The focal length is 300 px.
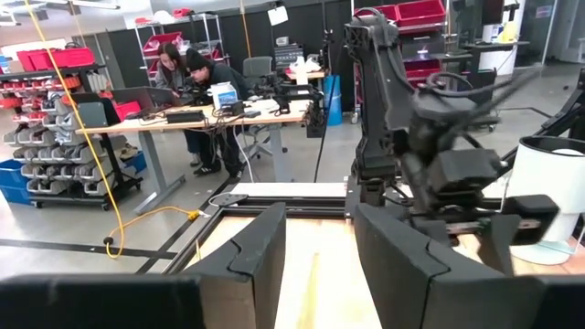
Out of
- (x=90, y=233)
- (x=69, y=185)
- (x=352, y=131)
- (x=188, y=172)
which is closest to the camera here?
(x=90, y=233)

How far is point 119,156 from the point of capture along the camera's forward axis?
291.1cm

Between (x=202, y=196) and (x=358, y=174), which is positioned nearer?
(x=358, y=174)

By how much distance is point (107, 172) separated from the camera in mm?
2682

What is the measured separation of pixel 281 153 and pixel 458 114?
2343 millimetres

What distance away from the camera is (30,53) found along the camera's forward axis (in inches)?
88.87

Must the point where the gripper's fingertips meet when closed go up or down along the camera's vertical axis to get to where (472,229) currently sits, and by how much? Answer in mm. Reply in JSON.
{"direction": "down", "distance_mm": 48}

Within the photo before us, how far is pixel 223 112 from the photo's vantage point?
2.133 m

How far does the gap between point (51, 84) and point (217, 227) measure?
2.518 metres

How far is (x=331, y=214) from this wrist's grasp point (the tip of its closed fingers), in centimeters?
58.3

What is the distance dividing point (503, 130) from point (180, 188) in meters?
3.636

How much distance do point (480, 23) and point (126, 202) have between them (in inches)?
162.66

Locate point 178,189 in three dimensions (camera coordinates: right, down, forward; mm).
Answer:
(-1142, 221, 2903)

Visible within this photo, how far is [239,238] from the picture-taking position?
77 mm

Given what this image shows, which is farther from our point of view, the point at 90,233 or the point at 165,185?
the point at 165,185

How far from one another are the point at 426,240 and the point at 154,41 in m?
4.894

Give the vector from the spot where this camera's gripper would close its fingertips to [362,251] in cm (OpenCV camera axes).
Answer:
(1.2, 0.8, -1.4)

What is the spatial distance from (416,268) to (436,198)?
0.286 metres

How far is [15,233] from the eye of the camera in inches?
95.89

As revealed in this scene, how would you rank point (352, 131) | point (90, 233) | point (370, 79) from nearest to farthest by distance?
point (370, 79)
point (90, 233)
point (352, 131)

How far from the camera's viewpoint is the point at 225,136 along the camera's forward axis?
2322 mm

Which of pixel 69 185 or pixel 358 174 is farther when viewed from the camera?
pixel 69 185

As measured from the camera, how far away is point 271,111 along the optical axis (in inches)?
80.17

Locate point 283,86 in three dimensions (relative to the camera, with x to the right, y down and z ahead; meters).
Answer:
(-0.078, -0.568, 2.082)

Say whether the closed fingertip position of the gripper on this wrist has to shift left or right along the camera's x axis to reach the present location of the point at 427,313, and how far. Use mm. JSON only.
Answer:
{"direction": "right", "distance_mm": 16}

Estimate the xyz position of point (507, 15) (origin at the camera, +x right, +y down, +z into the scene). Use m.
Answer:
(2.248, -1.606, 3.092)

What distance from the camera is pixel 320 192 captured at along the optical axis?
78.5 centimetres
